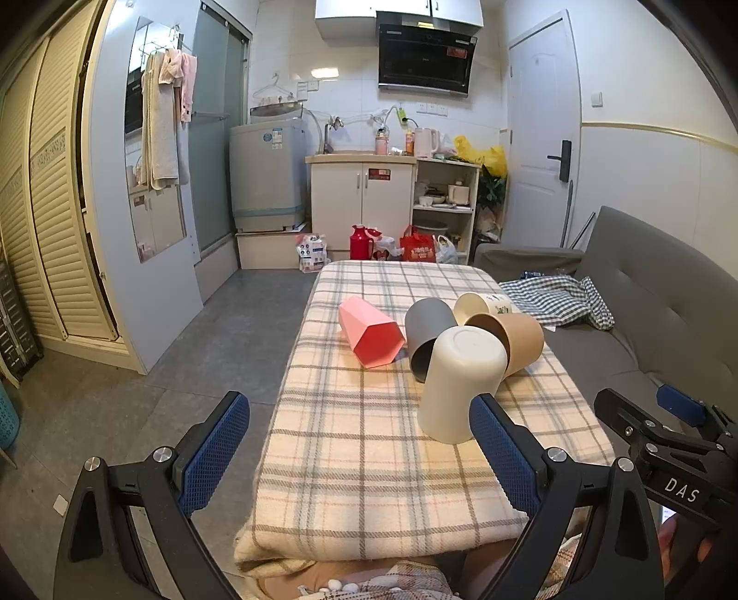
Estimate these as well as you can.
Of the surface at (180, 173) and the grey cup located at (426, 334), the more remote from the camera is the surface at (180, 173).
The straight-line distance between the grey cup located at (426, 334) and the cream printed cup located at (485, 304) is 12cm.
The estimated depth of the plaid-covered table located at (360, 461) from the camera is 24cm.
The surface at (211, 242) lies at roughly 162cm from the camera.
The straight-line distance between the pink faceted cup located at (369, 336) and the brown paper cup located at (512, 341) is 16cm.
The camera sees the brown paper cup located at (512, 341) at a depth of 28cm.
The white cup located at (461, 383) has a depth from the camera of 22cm.
